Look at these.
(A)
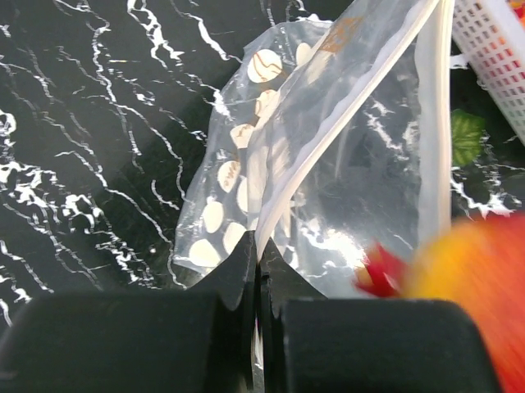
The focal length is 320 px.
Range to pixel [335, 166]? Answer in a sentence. From where the picture was taken, pixel [335, 166] is about 13.1 in away.
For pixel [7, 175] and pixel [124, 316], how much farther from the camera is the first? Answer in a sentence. Along the optical axis, pixel [7, 175] is offset behind pixel [124, 316] by 12.3 in.
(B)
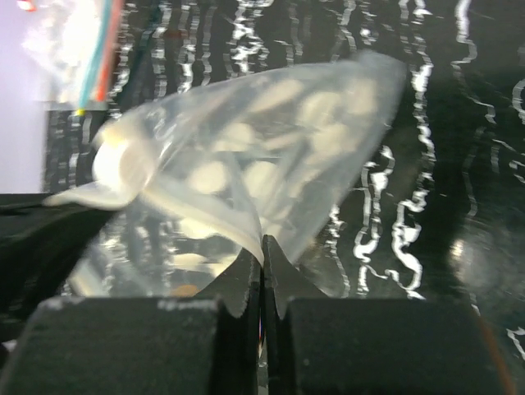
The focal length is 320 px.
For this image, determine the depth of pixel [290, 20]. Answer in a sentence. The camera is separated from pixel [290, 20] by 15.8 in.
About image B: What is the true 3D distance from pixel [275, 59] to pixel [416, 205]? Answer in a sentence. From pixel [275, 59] to pixel [416, 205] it is 9.7 in.
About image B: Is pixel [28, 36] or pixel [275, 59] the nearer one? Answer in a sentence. Depth-wise, of pixel [28, 36] and pixel [275, 59], the nearer is pixel [275, 59].
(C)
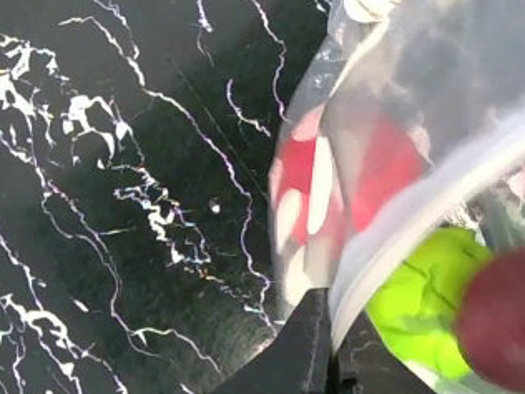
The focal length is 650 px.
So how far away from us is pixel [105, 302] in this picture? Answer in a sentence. In camera coordinates, pixel [105, 302] has a depth of 15.7 in.
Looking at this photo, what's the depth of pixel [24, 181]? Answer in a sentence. The camera sees pixel [24, 181] at a depth of 16.3 in.
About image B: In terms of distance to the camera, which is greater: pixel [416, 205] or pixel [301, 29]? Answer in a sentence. Checking pixel [416, 205] against pixel [301, 29], the farther from the camera turns out to be pixel [301, 29].
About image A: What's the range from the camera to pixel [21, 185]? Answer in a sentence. The distance from the camera to pixel [21, 185] is 13.6 in.
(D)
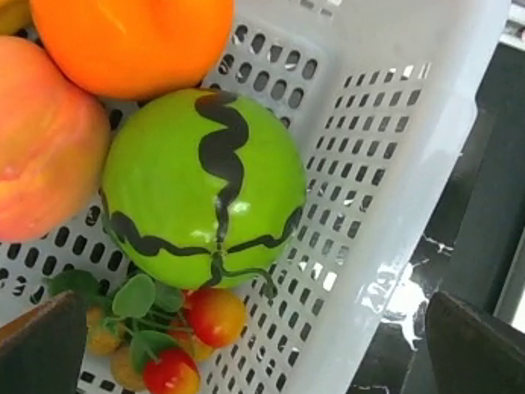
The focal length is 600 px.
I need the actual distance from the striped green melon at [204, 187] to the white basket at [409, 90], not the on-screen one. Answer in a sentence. The 3D distance between the striped green melon at [204, 187] and the white basket at [409, 90] comes to 3.2 in.
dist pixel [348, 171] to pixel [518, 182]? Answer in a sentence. A straight line from pixel [348, 171] to pixel [518, 182] would be 5.3 in long.
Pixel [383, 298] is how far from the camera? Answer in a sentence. Relative to the camera, pixel [383, 298] sits at a depth of 7.9 in.
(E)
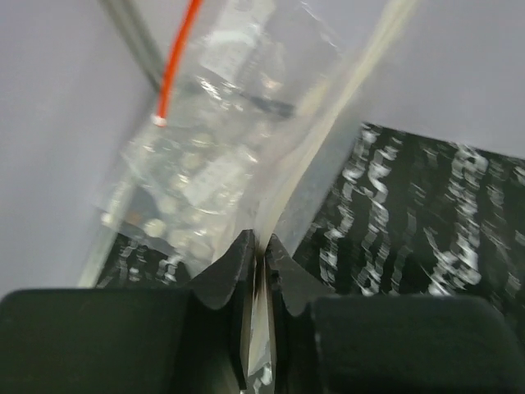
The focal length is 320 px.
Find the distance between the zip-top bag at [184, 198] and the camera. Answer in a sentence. The zip-top bag at [184, 198] sits 19.4 in from the camera.
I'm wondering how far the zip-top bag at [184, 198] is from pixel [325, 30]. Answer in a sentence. A straight line from pixel [325, 30] to the zip-top bag at [184, 198] would be 11.9 in long.
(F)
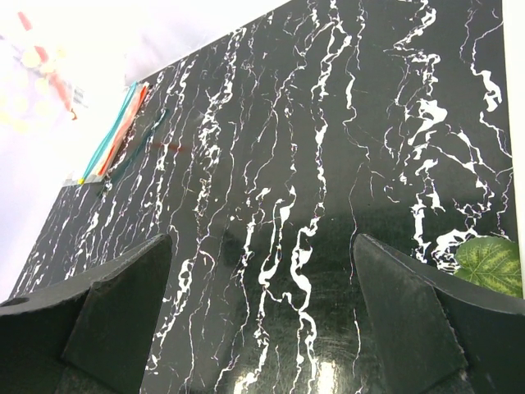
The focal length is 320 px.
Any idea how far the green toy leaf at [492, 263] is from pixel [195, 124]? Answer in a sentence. The distance separating the green toy leaf at [492, 263] and pixel [195, 124] is roughly 19.4 in.
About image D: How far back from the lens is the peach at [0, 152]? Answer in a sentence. From the lens, the peach at [0, 152] is about 8.4 in away.
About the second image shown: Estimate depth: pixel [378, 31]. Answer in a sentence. The depth of pixel [378, 31] is 13.7 in.
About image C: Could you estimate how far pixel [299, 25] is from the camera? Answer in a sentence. From where the picture was taken, pixel [299, 25] is about 14.7 in away.
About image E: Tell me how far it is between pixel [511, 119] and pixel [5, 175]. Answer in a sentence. In the real scene, pixel [511, 119] and pixel [5, 175] are separated by 25.3 in, point to point.
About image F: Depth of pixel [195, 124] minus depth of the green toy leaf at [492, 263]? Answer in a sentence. With the green toy leaf at [492, 263] set to zero depth, pixel [195, 124] sits at 13.8 in.
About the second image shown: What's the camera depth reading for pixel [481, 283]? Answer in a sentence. Relative to the camera, pixel [481, 283] sits at a depth of 11.4 in.
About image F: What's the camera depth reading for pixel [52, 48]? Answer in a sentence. Pixel [52, 48] is at a depth of 30.9 in.
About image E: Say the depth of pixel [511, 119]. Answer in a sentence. From where the picture was taken, pixel [511, 119] is about 17.2 in away.
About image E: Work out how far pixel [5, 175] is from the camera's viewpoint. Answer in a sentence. Seen from the camera, pixel [5, 175] lies at a depth of 13.9 in.
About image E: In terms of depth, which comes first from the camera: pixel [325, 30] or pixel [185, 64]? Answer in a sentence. From the camera's viewpoint, the closer of pixel [325, 30] and pixel [185, 64] is pixel [325, 30].
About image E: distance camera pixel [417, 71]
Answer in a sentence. The camera is separated from pixel [417, 71] by 16.1 in.
